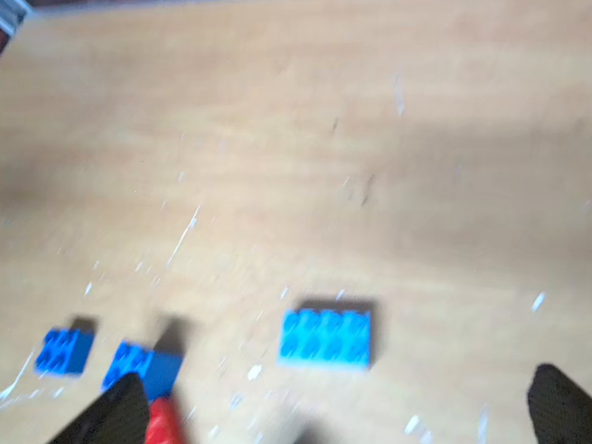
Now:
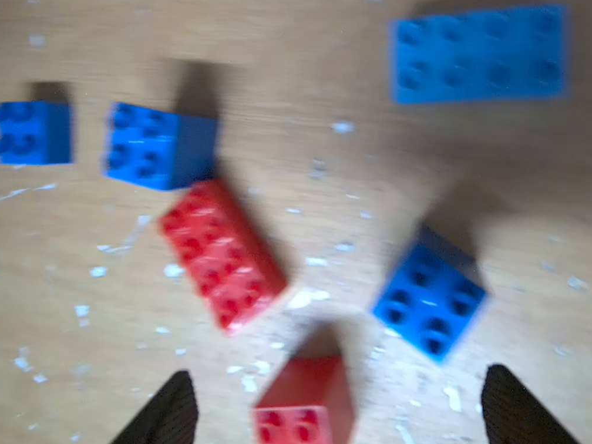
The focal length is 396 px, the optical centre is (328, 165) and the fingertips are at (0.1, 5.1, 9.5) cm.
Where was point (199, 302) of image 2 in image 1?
out of view
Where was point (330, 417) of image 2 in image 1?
out of view
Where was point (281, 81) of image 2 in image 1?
[225, 337]
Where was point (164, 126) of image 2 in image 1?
[145, 358]
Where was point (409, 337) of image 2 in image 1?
out of view
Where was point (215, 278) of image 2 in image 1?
out of view
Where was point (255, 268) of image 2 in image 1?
out of view
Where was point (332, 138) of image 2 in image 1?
[247, 380]
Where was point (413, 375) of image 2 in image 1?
out of view
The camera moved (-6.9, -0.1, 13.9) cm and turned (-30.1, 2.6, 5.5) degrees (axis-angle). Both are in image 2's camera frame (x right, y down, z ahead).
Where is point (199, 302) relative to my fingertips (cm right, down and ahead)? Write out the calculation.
Match in image 1: out of view, so can't triangulate
Depth by eye ≈ 20.8 cm
Right of the camera ≈ -6.8 cm
Down from the camera ≈ 6.8 cm
From the fingertips = (right, down, depth) − fingertips = (-6.8, 6.8, 20.8) − (0.1, 5.1, 9.5) = (-6.9, 1.7, 11.3) cm
Between the fingers? no
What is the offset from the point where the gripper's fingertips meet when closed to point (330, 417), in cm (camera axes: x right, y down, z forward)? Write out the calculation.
Match in image 1: out of view, so can't triangulate
Depth by eye ≈ 15.8 cm
Right of the camera ≈ 0.0 cm
Down from the camera ≈ 9.4 cm
From the fingertips = (right, down, depth) − fingertips = (0.0, 9.4, 15.8) − (0.1, 5.1, 9.5) = (-0.1, 4.3, 6.3) cm
Between the fingers? no
